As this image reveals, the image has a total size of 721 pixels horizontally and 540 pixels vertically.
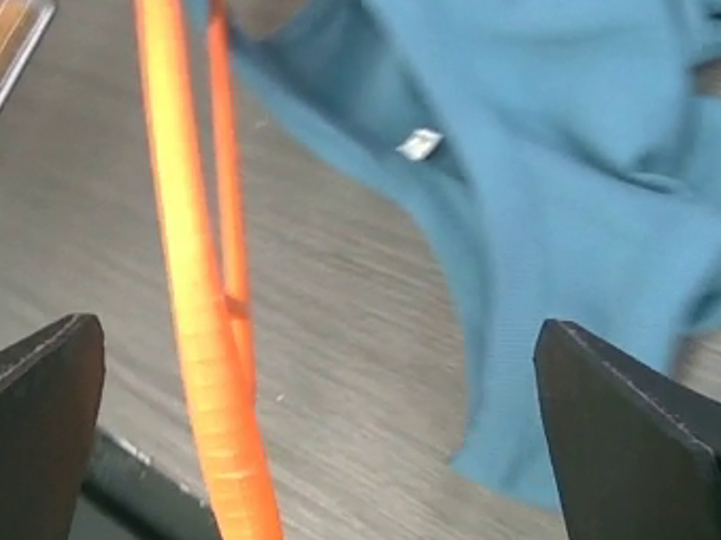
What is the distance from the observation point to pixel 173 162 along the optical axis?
0.194 metres

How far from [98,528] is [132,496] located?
0.068ft

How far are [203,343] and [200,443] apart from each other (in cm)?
2.4

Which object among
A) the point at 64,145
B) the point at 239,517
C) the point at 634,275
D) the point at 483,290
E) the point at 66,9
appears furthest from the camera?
the point at 66,9

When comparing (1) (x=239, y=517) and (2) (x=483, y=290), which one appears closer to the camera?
(1) (x=239, y=517)

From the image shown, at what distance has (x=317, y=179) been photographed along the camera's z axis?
1.311 feet

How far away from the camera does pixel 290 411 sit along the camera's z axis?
368mm

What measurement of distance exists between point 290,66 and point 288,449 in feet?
0.599

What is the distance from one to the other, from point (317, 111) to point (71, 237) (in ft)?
0.545

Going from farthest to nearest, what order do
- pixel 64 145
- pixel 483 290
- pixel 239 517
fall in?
pixel 64 145 → pixel 483 290 → pixel 239 517

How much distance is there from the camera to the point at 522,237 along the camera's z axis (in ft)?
1.049

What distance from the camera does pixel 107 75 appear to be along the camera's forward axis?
1.586 ft

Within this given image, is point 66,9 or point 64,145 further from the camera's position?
point 66,9

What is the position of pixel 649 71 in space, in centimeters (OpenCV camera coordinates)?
(10.7, -7.4, 31.1)

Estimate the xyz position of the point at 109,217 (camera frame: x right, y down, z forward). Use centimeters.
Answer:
(-13.7, -2.8, 44.7)

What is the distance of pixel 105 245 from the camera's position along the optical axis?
443mm

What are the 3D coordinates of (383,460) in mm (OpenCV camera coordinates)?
(9, 78, 344)

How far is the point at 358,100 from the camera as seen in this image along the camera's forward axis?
0.388 m

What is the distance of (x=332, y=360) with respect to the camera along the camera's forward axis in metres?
0.367

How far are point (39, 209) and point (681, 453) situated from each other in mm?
443

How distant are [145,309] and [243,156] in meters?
0.092

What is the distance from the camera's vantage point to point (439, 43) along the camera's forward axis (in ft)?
1.076

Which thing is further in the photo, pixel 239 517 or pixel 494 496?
pixel 494 496
